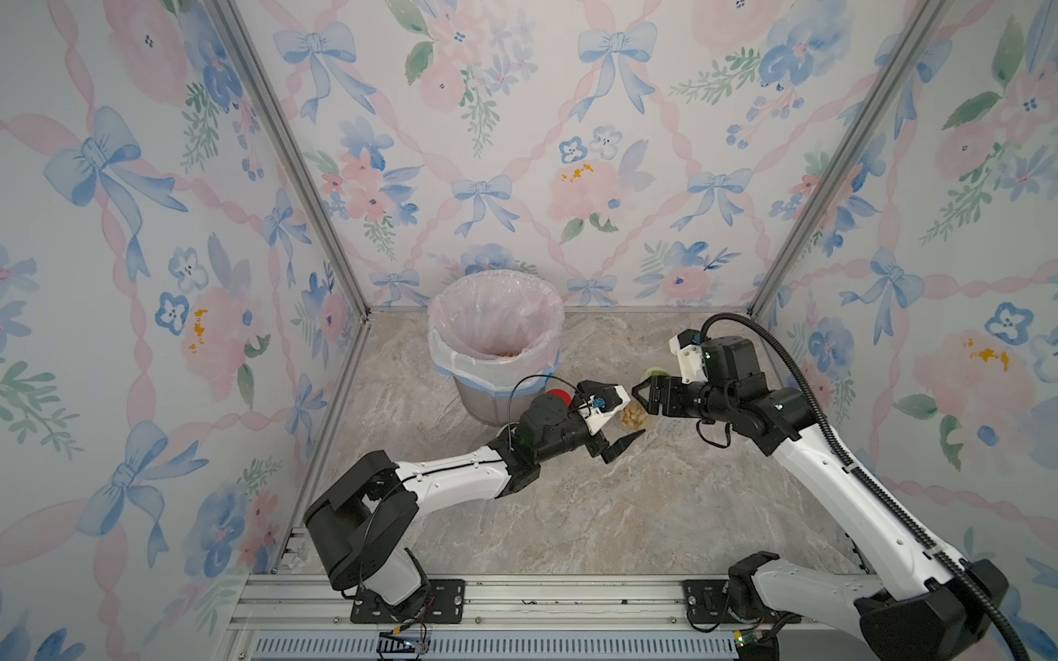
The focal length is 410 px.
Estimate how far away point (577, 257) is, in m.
1.133
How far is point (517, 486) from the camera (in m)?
0.629
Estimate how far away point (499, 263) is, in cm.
114.7
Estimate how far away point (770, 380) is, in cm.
107.9
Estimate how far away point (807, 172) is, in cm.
94.6
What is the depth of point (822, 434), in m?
0.479
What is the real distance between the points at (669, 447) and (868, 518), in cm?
53.4
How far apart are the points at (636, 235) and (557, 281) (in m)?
0.245
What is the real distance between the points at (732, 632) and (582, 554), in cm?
28.7
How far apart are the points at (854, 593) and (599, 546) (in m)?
0.427
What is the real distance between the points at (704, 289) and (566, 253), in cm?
44.0
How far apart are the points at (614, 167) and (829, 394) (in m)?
0.729
